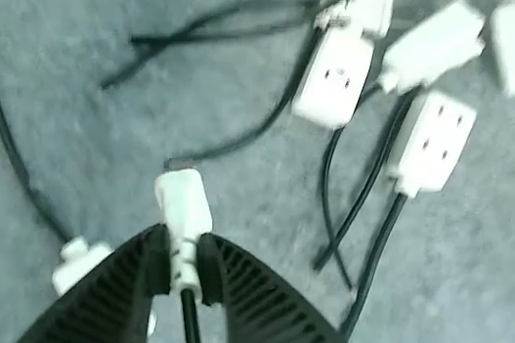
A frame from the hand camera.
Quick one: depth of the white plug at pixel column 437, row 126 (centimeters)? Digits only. 23
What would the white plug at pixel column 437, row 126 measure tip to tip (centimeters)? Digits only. 6
